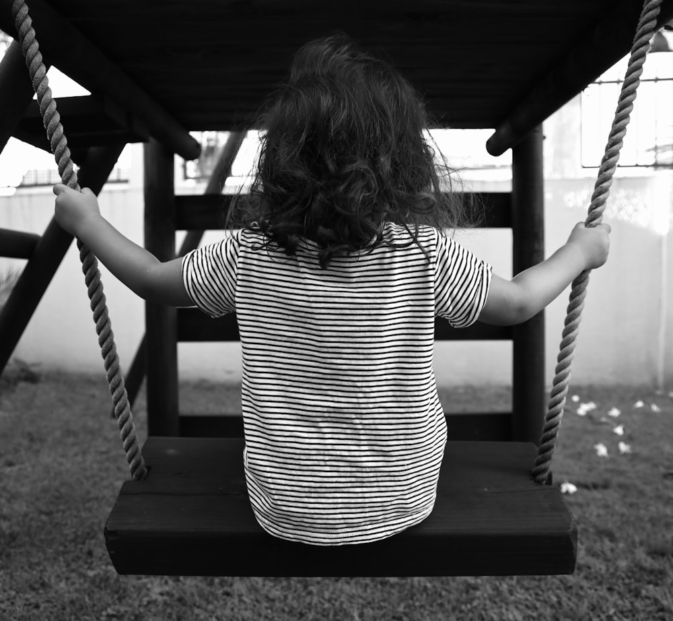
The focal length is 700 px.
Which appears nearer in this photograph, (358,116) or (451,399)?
(358,116)

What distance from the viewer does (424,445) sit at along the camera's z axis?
1.24m

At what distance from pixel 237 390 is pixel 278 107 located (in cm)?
533

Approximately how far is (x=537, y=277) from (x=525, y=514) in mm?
450

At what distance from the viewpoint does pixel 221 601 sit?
8.47ft

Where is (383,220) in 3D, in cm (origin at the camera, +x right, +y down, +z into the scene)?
(8, -16, 121)

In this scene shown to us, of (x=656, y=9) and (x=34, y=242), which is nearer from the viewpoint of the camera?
(x=656, y=9)

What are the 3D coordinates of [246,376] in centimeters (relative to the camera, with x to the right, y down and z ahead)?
(-16, 12, 122)

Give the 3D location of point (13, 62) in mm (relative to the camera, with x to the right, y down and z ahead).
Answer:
(-801, -612, 1736)

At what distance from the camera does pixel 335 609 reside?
2.53 metres

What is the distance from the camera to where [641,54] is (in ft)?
4.26

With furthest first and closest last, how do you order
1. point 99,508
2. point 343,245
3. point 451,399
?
point 451,399, point 99,508, point 343,245

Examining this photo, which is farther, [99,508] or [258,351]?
[99,508]

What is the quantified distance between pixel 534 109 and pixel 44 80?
149 centimetres

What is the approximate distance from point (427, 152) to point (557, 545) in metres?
0.77

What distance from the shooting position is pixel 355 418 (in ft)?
3.88

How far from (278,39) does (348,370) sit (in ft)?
3.18

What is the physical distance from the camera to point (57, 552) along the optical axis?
2.96 metres

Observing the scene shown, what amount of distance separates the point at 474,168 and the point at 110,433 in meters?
4.21

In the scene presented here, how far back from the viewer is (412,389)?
3.93 feet

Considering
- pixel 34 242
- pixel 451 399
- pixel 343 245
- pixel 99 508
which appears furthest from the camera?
pixel 451 399

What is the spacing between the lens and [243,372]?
4.13ft

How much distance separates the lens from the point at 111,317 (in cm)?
693
